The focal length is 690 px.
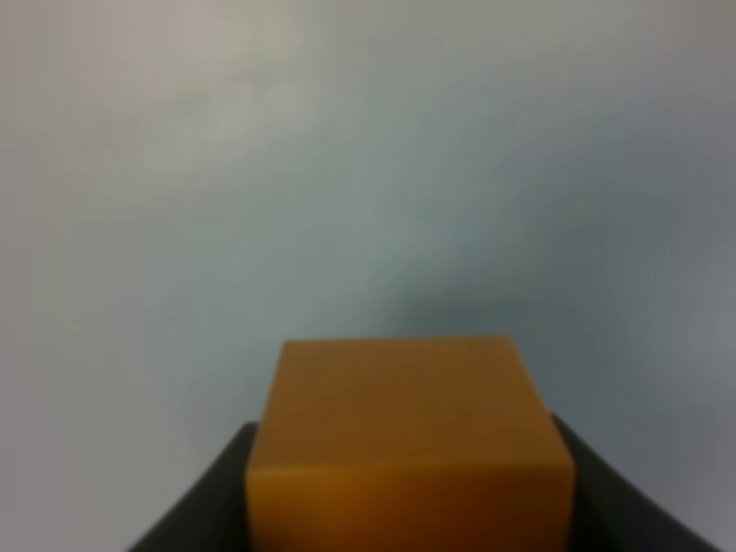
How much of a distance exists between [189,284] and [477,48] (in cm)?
10.7

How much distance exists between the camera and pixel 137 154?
0.197 metres

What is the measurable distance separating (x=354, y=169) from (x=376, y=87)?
0.023 metres

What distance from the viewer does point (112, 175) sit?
19.8cm

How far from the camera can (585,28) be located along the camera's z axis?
192mm

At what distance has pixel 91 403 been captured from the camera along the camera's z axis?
0.701 feet

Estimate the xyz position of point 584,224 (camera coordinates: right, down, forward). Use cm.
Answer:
(6.4, -1.6, 20.4)

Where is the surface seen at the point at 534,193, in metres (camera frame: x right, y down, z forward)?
(0.049, -0.025, 0.202)

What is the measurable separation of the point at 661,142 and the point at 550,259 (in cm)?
4.5

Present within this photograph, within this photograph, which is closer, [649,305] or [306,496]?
[306,496]

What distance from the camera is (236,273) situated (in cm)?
20.5

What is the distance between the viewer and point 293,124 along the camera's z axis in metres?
0.196

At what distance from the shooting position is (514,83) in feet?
0.638

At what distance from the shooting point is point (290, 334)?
8.27 inches

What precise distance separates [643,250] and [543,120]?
0.049 m

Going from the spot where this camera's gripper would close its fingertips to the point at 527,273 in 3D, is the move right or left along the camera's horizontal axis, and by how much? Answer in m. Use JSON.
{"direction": "right", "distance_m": 0.044}

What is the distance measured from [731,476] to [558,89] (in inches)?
5.11

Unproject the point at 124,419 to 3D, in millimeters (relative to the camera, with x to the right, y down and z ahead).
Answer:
(-74, 43, 215)

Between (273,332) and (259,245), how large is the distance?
2.7 cm

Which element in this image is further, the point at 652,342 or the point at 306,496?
the point at 652,342

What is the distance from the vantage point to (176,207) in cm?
20.1

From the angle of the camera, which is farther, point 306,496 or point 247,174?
point 247,174

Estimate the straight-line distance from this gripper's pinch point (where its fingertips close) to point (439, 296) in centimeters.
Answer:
9.4

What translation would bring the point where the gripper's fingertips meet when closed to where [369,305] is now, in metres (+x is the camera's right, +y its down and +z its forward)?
(-0.003, -0.023, 0.089)

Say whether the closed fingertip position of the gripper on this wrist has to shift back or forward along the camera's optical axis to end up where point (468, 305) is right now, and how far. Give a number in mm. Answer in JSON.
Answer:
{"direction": "forward", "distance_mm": 89}
